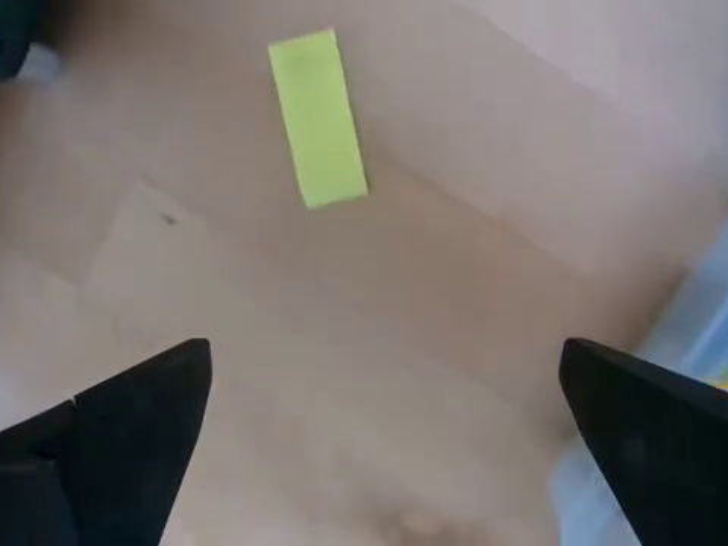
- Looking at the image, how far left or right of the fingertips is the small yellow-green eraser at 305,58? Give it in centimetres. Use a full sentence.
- The lateral move that lines the hand up with the small yellow-green eraser at 305,58 is 1.8 centimetres to the left.
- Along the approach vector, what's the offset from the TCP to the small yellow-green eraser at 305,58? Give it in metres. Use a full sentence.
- For the fingertips to be even with the small yellow-green eraser at 305,58, the arm must advance 0.064 metres.
